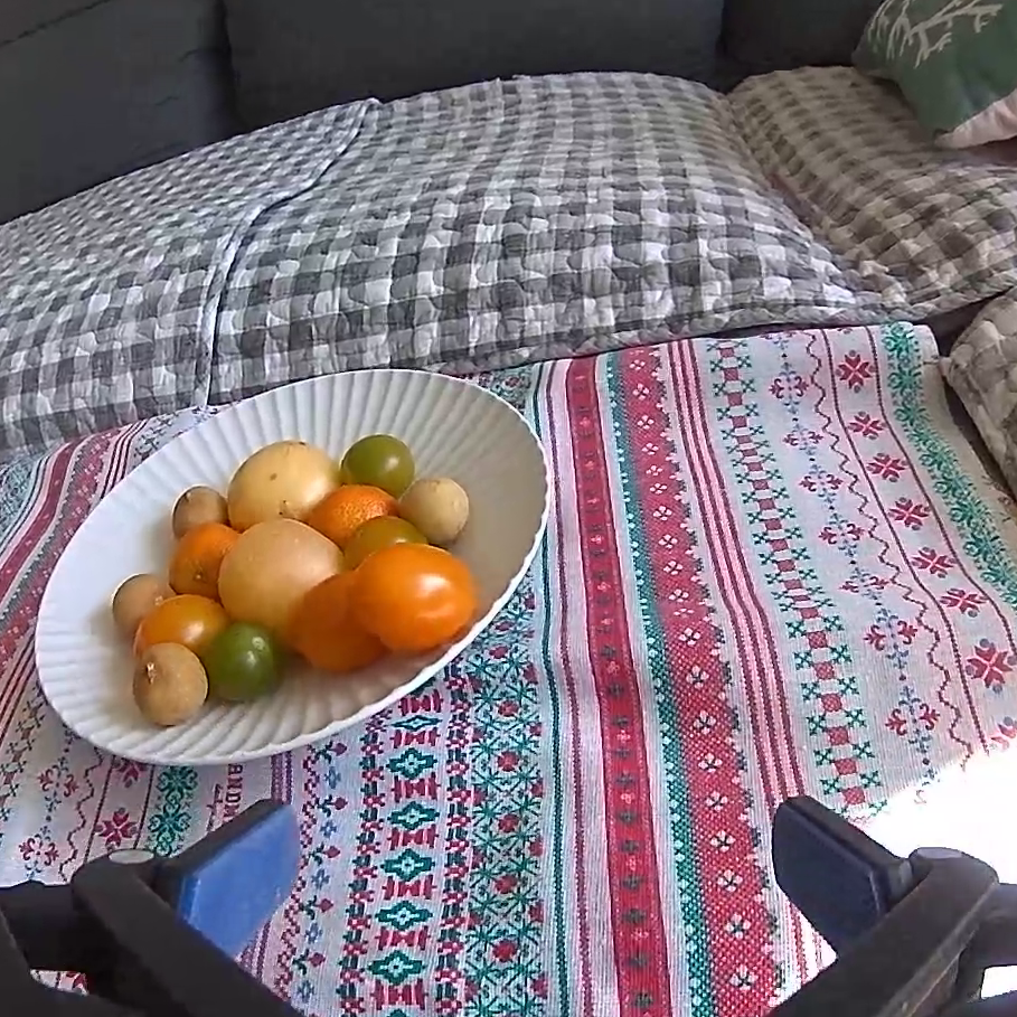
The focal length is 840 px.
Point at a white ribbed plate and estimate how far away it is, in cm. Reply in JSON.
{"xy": [458, 429], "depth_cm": 34.1}
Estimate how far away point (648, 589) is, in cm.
30.2
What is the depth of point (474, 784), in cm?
26.2
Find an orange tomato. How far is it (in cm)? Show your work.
Pixel: (414, 600)
Edge pixels: (351, 598), (476, 598)
Size in the image = 476 − 351 = 125 px
Real size ≈ 3.7 cm
Distance = focal length × real size / size in the image = 840 × 3.7 / 125 = 24.9 cm
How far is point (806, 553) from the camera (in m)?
0.300
